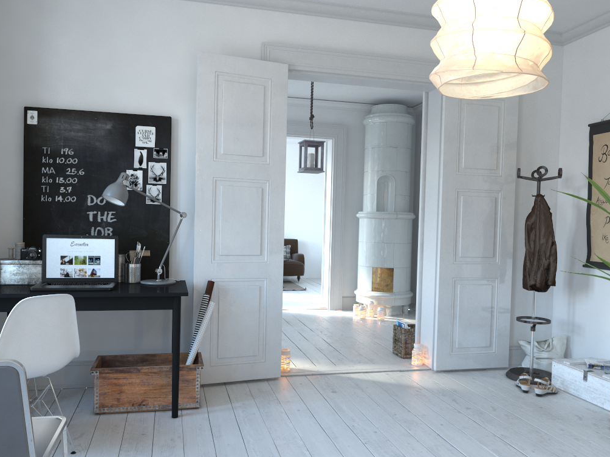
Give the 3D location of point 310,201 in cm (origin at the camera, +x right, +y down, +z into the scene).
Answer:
(11, -57, 1136)

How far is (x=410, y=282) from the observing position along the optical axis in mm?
7126

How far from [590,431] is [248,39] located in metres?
3.43

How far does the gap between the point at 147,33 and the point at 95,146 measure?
0.88 metres

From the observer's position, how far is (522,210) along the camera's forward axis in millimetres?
4577

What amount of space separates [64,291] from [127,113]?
1349 millimetres

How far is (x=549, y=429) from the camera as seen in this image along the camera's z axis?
317cm

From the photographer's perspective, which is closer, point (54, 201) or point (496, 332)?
point (54, 201)

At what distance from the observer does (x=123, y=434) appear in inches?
115

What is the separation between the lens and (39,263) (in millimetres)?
3324

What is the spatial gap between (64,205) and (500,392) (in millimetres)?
3323

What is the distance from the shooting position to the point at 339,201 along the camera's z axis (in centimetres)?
730

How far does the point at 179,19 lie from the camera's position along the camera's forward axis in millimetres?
3866

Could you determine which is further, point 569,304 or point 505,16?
point 569,304

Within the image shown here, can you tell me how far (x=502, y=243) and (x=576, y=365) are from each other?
1.09 m

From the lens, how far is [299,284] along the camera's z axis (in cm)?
1010

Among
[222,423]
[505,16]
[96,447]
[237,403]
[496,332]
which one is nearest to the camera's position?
[505,16]

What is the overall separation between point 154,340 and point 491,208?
2.83 metres

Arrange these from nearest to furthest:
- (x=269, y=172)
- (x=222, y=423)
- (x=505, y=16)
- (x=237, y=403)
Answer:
(x=505, y=16)
(x=222, y=423)
(x=237, y=403)
(x=269, y=172)

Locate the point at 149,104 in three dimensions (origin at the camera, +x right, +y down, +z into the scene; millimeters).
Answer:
(-1102, -880, 3826)

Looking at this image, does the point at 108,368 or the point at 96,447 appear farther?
the point at 108,368

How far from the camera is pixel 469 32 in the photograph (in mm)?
1443

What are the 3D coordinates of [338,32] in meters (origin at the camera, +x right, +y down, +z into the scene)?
(0.25, -1.50, 4.16)
